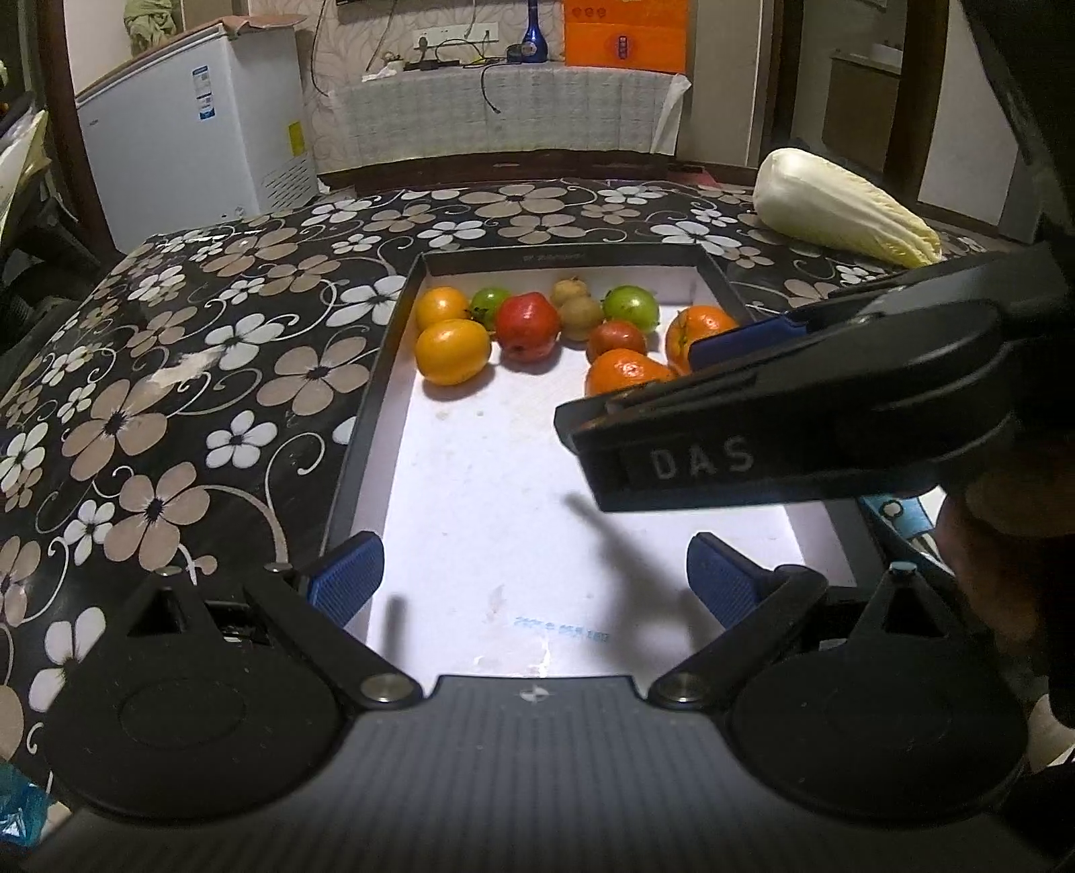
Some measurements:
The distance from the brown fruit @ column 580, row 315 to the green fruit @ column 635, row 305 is 3.1 centimetres.
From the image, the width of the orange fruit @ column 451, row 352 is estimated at 3.8 centimetres.
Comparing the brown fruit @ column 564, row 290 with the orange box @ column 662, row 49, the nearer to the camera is the brown fruit.
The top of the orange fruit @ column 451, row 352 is 3.4 centimetres above the work surface.
